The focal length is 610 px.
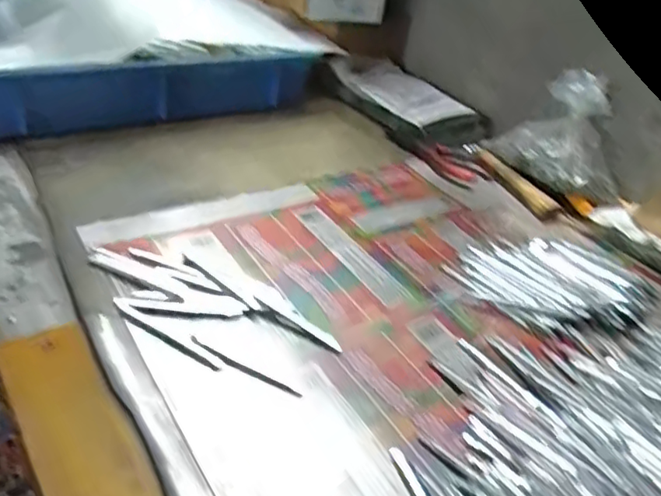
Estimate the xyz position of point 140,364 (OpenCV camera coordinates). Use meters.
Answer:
(-0.127, 0.078, 0.405)

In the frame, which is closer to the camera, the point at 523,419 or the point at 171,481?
the point at 171,481

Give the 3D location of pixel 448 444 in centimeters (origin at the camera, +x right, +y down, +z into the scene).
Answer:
(7.5, 12.5, 38.4)

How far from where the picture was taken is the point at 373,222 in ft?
1.96

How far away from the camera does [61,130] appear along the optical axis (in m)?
0.67

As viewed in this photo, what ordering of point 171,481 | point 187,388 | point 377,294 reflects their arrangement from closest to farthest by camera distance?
point 171,481 → point 187,388 → point 377,294

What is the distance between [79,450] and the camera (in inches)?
13.44

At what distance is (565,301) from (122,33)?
701mm

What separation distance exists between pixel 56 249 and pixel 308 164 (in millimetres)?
291

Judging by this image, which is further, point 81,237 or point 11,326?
point 81,237

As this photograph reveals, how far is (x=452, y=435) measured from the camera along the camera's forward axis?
0.39 m

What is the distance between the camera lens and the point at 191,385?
1.289ft

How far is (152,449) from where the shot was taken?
34.6cm

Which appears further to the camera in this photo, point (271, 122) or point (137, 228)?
point (271, 122)

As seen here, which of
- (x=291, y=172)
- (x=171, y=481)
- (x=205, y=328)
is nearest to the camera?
(x=171, y=481)

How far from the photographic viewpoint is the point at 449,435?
0.39 meters

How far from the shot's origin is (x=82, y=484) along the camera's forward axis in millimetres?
325

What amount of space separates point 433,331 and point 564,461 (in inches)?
5.47

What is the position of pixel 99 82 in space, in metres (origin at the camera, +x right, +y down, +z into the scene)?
(-0.242, -0.173, 0.635)

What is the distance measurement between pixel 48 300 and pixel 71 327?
0.05 m

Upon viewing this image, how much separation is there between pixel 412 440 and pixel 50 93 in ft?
1.64

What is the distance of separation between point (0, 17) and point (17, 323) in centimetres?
52.5

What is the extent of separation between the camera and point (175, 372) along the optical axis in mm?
399
